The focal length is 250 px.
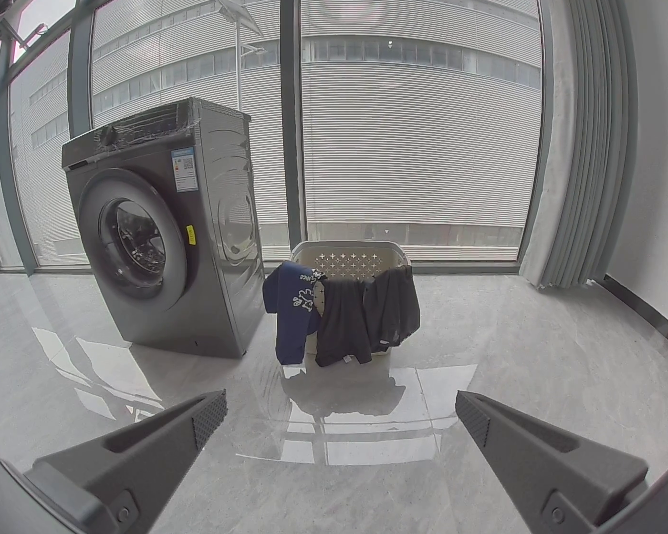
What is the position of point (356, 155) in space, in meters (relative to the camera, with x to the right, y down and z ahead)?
(0.122, -0.605, 1.275)

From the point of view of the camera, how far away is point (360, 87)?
111.7 centimetres

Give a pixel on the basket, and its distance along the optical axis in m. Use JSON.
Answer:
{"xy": [350, 261], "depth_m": 0.963}

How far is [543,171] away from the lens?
118.4cm

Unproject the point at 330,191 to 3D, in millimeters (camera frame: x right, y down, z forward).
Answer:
(-20, -421, 1363)

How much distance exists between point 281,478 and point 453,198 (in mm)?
1518

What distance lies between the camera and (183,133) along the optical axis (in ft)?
1.665

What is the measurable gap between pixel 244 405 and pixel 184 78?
1.634 m

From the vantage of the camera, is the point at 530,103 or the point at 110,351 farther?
the point at 530,103

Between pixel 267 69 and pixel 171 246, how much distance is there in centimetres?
106.0

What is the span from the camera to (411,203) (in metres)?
1.379

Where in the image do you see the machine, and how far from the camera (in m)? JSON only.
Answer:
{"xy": [163, 228], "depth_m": 0.598}

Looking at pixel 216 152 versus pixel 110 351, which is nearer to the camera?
pixel 216 152

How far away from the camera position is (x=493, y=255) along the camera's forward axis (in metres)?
1.499

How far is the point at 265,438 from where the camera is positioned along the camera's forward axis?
0.578 m

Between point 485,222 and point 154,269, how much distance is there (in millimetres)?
1747

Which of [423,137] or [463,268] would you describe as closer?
[423,137]

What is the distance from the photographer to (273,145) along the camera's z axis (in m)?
1.231

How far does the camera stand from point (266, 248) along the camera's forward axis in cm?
149.5
